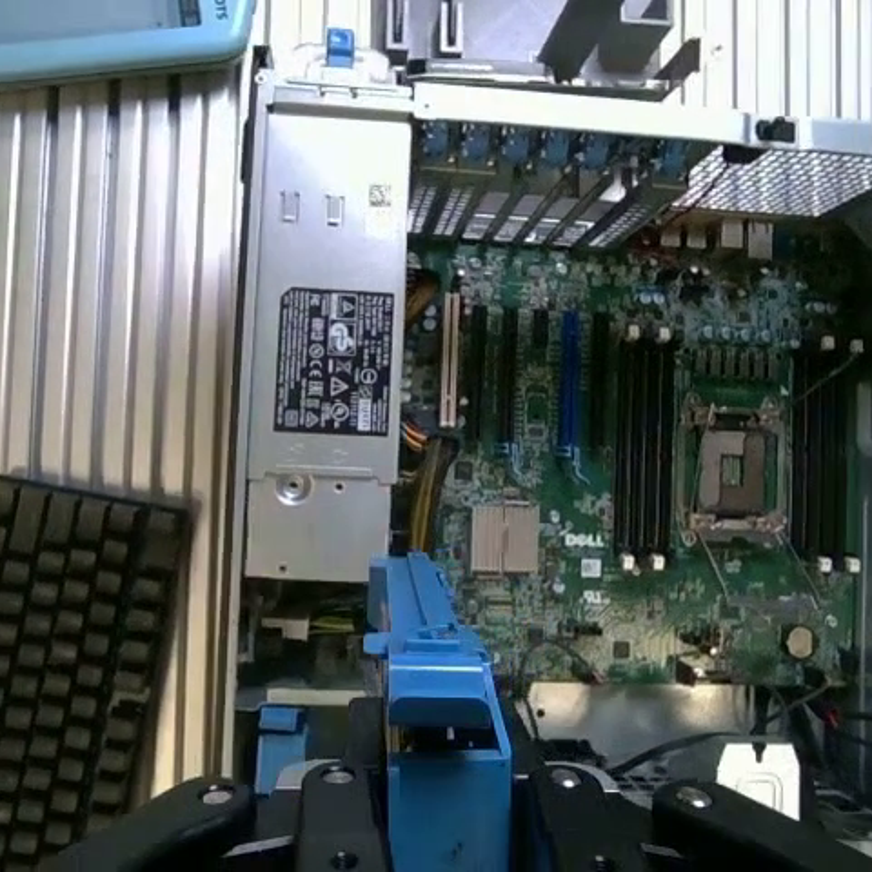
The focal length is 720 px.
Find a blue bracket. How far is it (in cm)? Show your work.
Pixel: (447, 794)
Endpoints: (386, 722), (498, 707)
Size in the image = √((498 - 386)² + (722 - 707)²) = 113 px
True size ≈ 1.7 cm
Distance from the camera = focal length × true size / size in the image = 720 × 1.7 / 113 = 10.8 cm
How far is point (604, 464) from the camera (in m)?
0.473
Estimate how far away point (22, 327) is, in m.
0.472
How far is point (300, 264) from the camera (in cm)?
31.8
